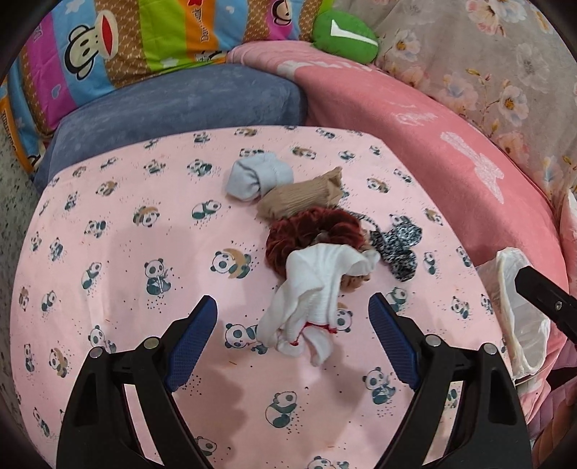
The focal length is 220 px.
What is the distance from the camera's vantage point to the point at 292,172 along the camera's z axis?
8.83 inches

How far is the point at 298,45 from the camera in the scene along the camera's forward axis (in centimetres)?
70.3

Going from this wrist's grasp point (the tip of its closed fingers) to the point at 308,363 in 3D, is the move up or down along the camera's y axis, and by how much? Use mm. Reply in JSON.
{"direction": "down", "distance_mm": 64}

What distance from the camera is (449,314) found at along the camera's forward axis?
0.195 metres

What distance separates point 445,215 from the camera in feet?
1.288

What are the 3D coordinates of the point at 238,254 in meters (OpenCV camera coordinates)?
(-0.049, 0.017, 0.196)

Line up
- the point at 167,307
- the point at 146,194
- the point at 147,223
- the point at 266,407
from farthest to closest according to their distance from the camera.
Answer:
1. the point at 146,194
2. the point at 147,223
3. the point at 167,307
4. the point at 266,407

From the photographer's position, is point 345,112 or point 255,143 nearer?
point 255,143

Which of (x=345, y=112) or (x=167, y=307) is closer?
(x=167, y=307)

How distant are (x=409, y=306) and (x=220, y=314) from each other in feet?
0.588

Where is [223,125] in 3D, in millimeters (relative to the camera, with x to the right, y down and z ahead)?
(-164, -261, 456)

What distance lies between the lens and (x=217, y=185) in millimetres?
238

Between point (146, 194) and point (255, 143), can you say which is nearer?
point (146, 194)

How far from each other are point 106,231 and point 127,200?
47 mm

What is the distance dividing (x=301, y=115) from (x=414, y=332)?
66.3 cm

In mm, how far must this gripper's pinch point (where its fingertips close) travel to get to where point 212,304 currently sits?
48

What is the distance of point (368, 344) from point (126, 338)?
20.7 centimetres

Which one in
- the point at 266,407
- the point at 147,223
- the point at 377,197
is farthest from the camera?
the point at 377,197

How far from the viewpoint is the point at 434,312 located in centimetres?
19.4

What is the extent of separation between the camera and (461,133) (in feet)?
1.624

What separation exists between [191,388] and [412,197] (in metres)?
0.351

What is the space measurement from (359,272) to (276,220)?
9.1cm

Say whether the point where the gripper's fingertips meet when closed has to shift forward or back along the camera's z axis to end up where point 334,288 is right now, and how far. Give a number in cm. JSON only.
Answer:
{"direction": "forward", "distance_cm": 3.0}

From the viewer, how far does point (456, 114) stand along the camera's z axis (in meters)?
0.682

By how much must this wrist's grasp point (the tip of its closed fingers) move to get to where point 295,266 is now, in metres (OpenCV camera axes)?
(0.001, -0.017, 0.000)

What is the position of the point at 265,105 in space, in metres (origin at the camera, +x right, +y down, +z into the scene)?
(-0.072, -0.342, 0.505)

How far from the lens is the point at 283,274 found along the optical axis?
181mm
